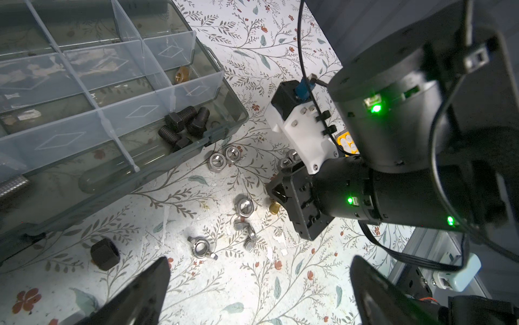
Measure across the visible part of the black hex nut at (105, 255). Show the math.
Actual span ≈ 2.7 cm
Edge pixels: (96, 242), (113, 267)
Span in pixels = √((113 - 96)² + (267 - 242)²) = 30 px
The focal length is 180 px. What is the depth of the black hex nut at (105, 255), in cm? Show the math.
Distance = focal length × actual span / span in pixels = 180 × 2.7 / 30 = 16.2 cm
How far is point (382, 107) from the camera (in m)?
0.096
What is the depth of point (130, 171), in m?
0.213
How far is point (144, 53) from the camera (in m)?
0.218
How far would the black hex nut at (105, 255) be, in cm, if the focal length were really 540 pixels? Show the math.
Distance = focal length × actual span / span in pixels = 540 × 2.7 / 30 = 48.6 cm
